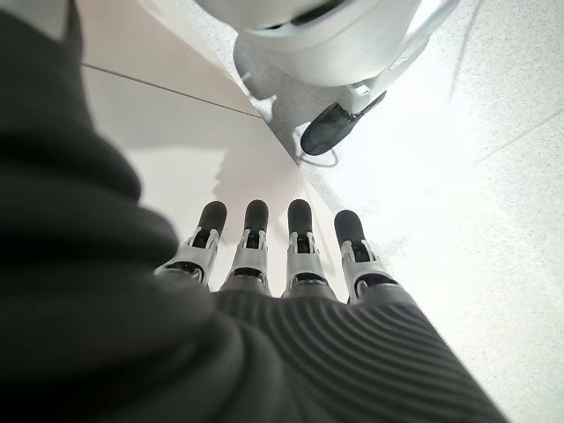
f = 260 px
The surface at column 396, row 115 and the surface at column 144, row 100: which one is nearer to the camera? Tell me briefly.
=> That would be the surface at column 144, row 100.
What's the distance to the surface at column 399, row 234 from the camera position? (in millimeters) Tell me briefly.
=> 532 millimetres from the camera.
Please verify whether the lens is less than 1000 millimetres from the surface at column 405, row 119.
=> Yes
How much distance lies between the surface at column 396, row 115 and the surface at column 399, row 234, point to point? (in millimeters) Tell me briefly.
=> Somewhere around 232 millimetres.
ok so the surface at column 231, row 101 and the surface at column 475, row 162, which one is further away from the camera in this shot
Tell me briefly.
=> The surface at column 475, row 162, by depth.
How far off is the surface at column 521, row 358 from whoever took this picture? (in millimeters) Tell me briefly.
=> Around 515 millimetres.
